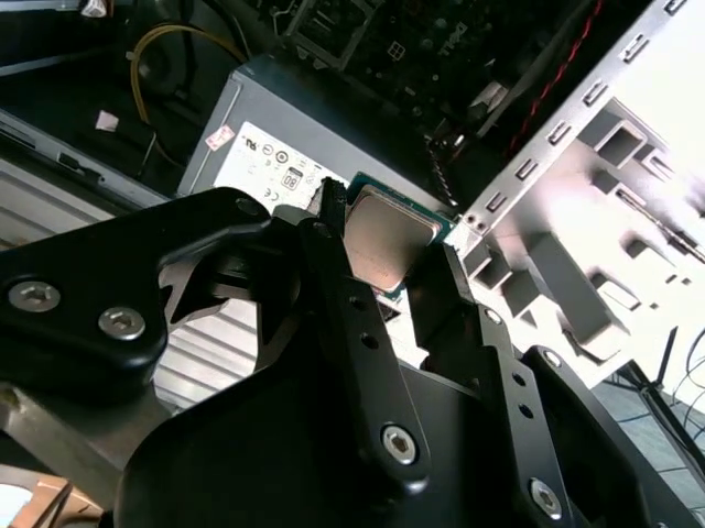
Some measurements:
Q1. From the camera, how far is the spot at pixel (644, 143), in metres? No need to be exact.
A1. ~0.34 m.

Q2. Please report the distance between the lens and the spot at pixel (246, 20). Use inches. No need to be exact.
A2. ~13 in.

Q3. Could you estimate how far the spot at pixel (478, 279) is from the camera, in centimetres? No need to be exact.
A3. ~41 cm.

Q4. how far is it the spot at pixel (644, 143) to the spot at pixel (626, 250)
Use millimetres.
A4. ~131 mm.

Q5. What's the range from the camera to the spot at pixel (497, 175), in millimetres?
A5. ~223 mm.

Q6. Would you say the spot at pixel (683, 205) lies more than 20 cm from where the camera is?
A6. Yes.

